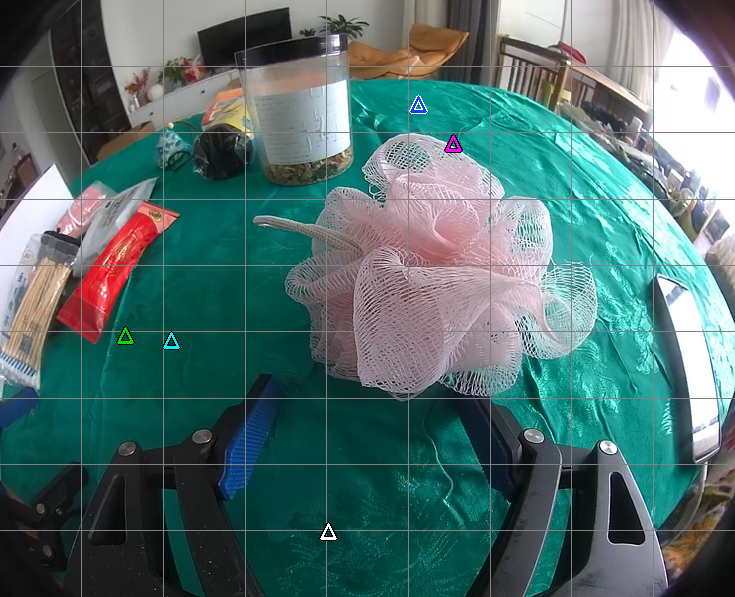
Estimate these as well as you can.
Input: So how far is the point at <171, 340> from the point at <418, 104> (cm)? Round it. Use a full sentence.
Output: The point at <171, 340> and the point at <418, 104> are 41 cm apart.
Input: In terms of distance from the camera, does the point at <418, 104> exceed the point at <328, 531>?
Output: Yes
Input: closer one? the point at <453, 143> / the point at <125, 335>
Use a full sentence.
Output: Of the point at <453, 143> and the point at <125, 335>, the camera is closer to the point at <125, 335>.
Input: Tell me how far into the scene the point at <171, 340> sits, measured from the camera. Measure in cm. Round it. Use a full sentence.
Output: Seen from the camera, the point at <171, 340> lies at a depth of 13 cm.
